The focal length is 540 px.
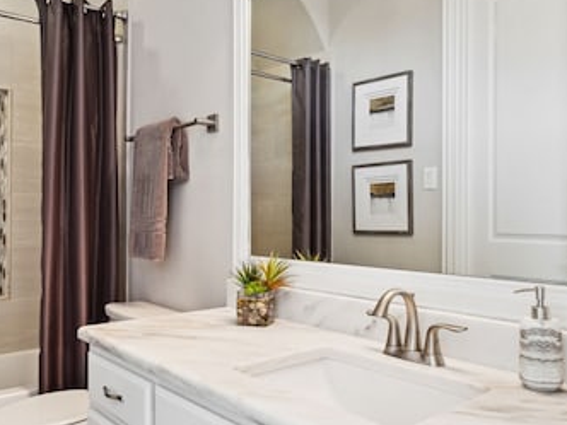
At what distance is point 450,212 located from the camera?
1257 mm

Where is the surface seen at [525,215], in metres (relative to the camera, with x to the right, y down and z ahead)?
(0.50, 0.01, 1.14)

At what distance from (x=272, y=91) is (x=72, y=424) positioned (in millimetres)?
1292

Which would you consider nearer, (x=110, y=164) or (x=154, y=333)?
(x=154, y=333)

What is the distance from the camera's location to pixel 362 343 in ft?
4.33

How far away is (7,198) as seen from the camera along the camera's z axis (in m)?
2.85

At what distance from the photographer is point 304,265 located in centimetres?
160

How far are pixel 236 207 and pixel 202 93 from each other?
1.65 feet

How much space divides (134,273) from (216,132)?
2.96ft

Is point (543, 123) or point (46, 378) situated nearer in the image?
point (543, 123)

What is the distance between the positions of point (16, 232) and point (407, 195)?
233cm

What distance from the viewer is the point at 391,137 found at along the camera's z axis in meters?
1.38

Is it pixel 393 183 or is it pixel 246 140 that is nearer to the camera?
pixel 393 183

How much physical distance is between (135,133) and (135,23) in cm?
54

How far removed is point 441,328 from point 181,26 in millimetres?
1610

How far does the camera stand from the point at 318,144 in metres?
1.59

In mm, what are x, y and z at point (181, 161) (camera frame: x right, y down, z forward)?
(-402, -199, 2108)

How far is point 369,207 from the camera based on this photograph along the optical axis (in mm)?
1427

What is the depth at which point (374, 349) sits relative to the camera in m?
1.27

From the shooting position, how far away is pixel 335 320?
1458 mm

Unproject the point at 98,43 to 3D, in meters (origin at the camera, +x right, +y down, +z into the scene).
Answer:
(-0.84, -0.76, 2.42)

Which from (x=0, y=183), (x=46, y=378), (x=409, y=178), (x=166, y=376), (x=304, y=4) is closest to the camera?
(x=166, y=376)

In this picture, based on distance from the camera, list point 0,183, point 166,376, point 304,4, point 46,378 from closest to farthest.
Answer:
point 166,376, point 304,4, point 46,378, point 0,183
